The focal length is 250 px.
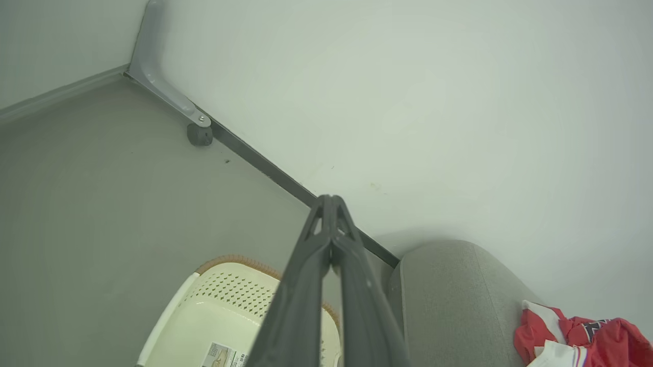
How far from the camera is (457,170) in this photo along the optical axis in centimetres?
61.8

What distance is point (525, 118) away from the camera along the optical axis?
20.09 inches

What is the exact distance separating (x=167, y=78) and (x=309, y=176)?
0.442 meters

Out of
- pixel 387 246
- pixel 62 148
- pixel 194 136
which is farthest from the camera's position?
pixel 387 246

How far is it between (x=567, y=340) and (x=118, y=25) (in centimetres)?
103.7

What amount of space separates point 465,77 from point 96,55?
708 mm

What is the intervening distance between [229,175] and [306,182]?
0.704ft

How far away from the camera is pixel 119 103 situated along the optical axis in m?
0.550

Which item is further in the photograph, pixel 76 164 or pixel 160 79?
pixel 160 79

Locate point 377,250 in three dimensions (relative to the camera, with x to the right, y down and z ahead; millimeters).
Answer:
(178, 252, 858)

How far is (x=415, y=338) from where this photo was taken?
0.574m

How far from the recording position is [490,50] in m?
0.449

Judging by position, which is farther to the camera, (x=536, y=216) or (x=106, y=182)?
(x=536, y=216)

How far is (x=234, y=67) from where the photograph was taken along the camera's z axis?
1.842 ft

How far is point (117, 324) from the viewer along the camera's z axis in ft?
1.198

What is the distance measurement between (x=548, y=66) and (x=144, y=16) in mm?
789

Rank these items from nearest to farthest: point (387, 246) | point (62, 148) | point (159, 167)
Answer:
1. point (62, 148)
2. point (159, 167)
3. point (387, 246)

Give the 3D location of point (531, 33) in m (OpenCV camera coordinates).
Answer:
(0.366, -0.258, 0.420)

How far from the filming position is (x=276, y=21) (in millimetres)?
488

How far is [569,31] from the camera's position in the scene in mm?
405

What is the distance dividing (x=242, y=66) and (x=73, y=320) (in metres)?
0.542

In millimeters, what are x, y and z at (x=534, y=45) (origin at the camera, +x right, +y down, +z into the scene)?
(379, -241, 430)
